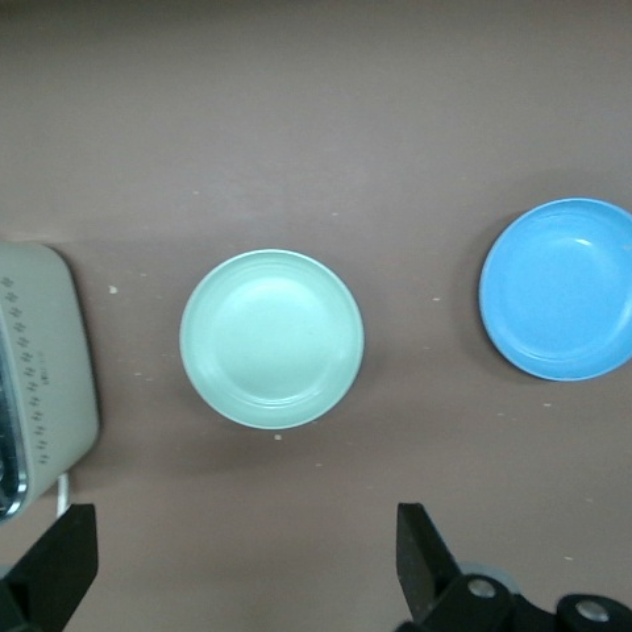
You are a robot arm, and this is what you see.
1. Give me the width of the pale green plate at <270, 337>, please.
Approximately 201 mm
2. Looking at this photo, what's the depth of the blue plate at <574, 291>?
Approximately 563 mm
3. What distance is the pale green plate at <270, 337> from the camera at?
Approximately 578 mm
